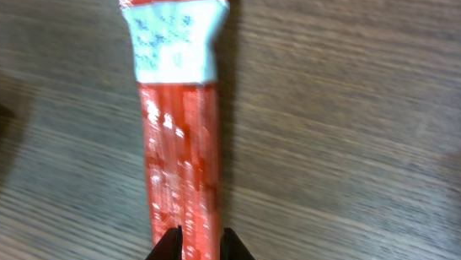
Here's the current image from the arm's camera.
**Side offset from my fingertips to the red packet at (x=175, y=17), in inches?**
left by 0.3 inches

**How big a vertical shift, in the gripper frame, aims the gripper at the red packet at (x=175, y=17)?
A) up by 2.8 inches B) down by 2.8 inches**
A

**Tool tip moves 2 inches along its heading. Still short of the red packet at (x=175, y=17) afterwards?
A) Yes B) No**
B

